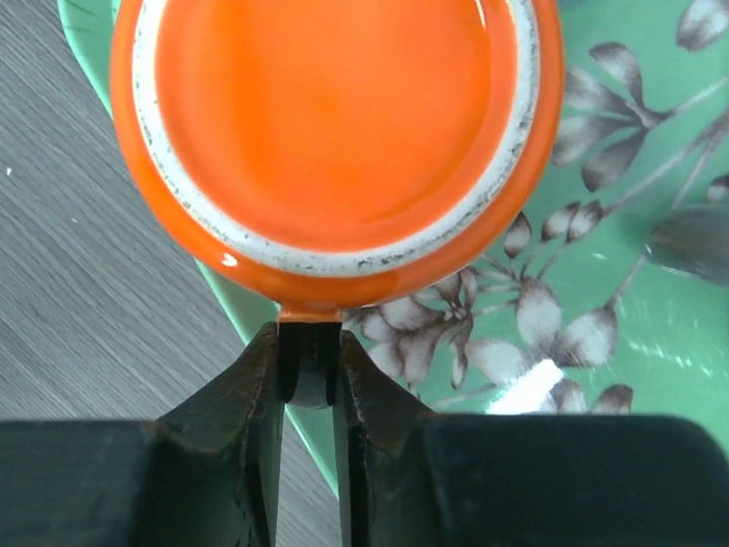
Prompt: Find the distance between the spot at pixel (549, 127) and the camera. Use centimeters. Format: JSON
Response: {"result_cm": 10.4}

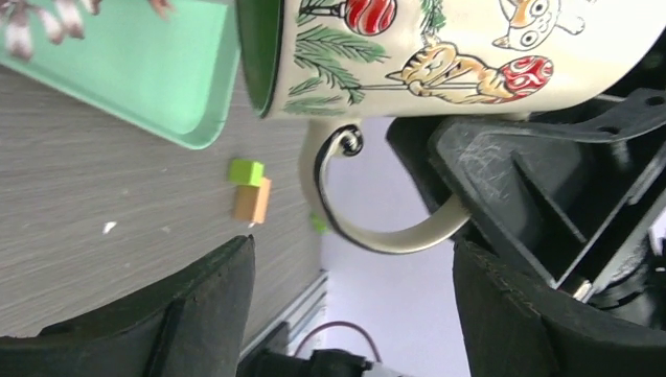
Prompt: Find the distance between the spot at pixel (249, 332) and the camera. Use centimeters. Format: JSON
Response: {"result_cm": 57.2}

